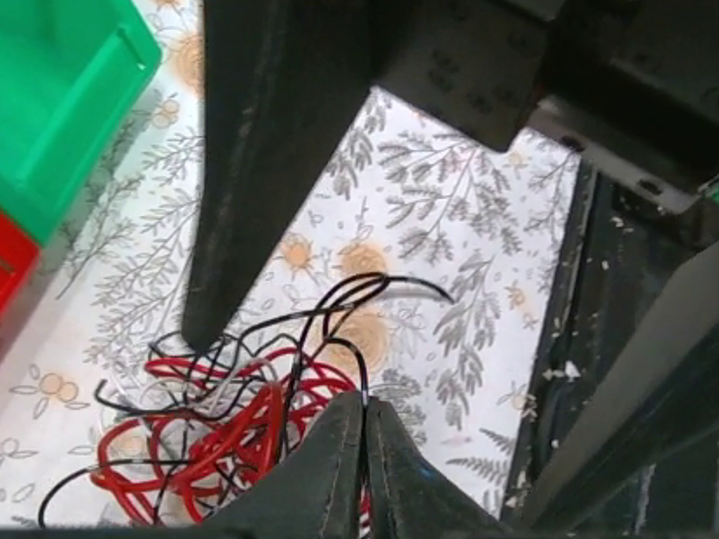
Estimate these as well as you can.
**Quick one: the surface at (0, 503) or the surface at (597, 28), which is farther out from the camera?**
the surface at (0, 503)

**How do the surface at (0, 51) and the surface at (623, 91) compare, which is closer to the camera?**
the surface at (623, 91)

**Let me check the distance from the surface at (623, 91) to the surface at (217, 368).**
239 mm

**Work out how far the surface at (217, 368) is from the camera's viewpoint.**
331 mm

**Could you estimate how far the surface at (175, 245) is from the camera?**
348 mm

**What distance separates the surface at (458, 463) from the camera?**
355 mm

